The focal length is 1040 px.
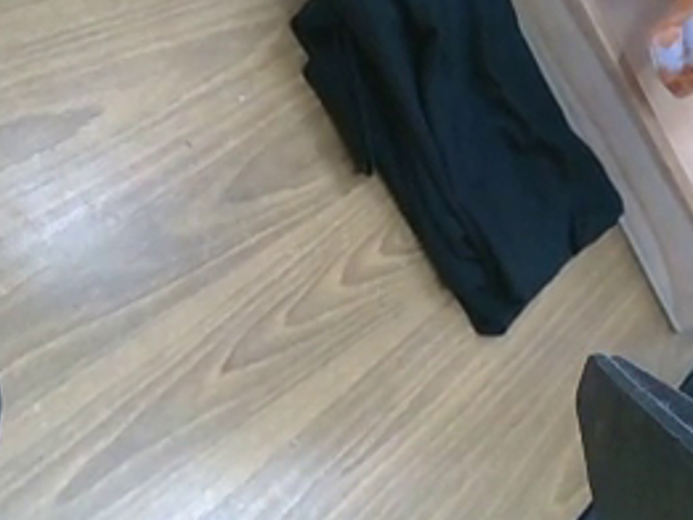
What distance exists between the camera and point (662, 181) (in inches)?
26.76

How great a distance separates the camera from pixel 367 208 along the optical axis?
560 mm

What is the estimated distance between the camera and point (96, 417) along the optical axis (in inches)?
16.64

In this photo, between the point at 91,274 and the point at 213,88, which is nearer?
the point at 91,274

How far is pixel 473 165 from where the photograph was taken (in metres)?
0.579

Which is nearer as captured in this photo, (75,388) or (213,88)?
(75,388)

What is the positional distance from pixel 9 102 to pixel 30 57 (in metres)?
0.027

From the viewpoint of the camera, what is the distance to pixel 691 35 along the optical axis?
2.052 ft

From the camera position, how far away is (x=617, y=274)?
690mm

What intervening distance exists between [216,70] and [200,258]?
0.104 metres

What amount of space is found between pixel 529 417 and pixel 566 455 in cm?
3.4

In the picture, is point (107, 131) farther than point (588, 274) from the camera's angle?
No

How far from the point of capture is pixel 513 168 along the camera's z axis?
0.610 metres

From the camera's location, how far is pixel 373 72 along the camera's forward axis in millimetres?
538

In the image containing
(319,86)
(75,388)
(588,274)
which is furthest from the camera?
(588,274)

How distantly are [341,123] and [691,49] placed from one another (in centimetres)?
22.8

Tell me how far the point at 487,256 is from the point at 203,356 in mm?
179

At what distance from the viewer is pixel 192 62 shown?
51.5 centimetres

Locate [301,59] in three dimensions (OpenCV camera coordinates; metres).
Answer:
(-0.025, -0.109, 0.565)

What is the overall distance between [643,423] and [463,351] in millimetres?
454

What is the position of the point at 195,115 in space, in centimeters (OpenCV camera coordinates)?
(-7.4, -7.1, 50.5)

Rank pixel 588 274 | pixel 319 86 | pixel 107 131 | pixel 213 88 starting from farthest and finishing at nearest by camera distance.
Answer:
1. pixel 588 274
2. pixel 319 86
3. pixel 213 88
4. pixel 107 131

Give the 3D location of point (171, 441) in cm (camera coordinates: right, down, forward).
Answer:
(-7.4, 7.7, 44.1)
